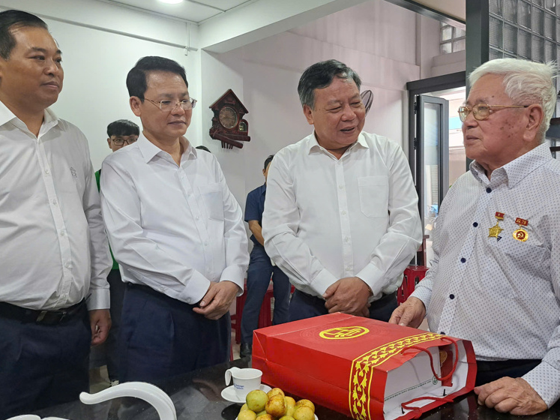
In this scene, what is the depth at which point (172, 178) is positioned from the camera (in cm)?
211

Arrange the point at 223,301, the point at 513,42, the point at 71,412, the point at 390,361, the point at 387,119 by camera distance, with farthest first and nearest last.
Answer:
the point at 387,119, the point at 513,42, the point at 223,301, the point at 71,412, the point at 390,361

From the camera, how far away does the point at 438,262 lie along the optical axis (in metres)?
1.62

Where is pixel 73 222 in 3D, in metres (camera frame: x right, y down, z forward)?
(-0.77, 0.04, 1.92)

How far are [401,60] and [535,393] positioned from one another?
646cm

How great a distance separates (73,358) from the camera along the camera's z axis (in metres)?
1.87

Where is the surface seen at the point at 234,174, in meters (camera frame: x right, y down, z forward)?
(-0.45, -0.35, 5.06)

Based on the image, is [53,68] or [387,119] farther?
[387,119]

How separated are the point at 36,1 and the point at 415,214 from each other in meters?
3.39

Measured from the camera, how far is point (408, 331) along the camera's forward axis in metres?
1.21

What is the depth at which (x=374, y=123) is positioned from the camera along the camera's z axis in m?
6.55

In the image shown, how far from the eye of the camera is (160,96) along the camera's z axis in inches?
80.9

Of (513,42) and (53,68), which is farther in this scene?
(513,42)

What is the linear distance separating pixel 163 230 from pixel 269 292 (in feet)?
8.60

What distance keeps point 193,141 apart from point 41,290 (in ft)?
10.3

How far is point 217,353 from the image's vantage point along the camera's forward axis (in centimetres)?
203

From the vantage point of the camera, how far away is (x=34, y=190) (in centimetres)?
185

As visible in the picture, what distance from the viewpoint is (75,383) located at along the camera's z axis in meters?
1.89

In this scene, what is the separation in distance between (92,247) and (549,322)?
167cm

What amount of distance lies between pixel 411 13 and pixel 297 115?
270 cm

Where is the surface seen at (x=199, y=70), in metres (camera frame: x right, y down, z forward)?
(-0.75, -1.32, 4.78)

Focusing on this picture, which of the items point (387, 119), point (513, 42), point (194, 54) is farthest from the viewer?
point (387, 119)

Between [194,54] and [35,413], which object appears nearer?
[35,413]
